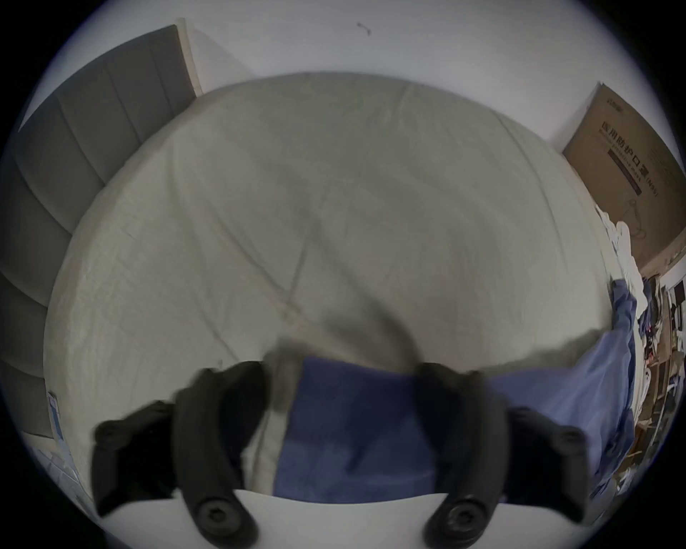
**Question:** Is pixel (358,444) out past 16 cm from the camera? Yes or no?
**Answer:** No

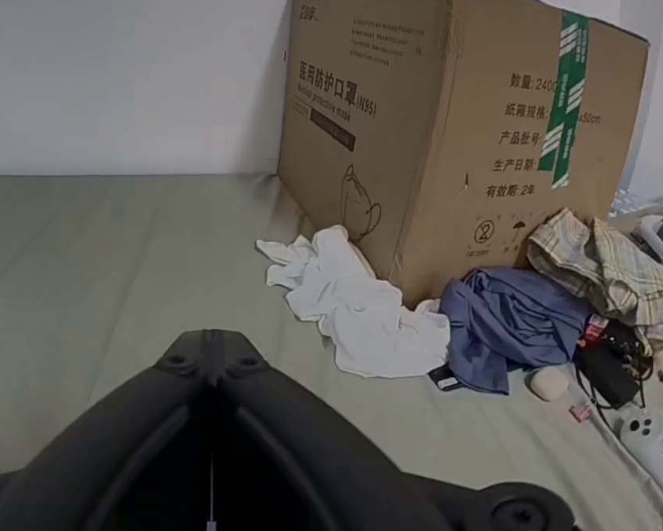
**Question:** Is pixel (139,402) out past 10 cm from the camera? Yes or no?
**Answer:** No

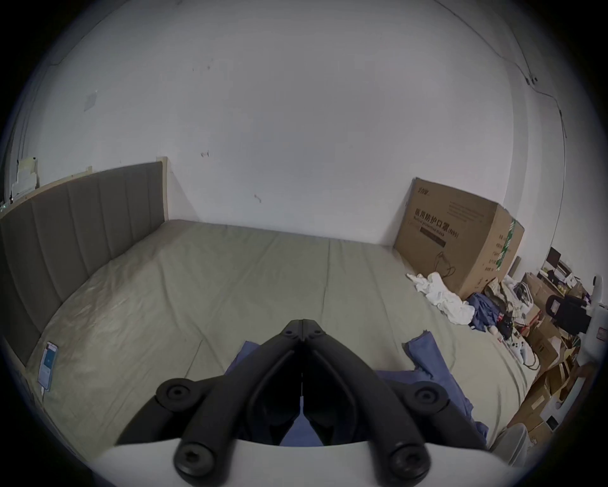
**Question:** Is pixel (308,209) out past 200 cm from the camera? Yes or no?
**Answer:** No

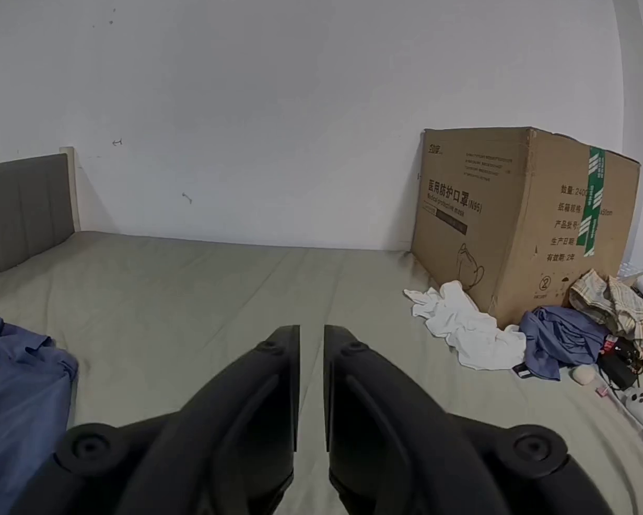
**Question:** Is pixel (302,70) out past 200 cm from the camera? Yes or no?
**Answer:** No

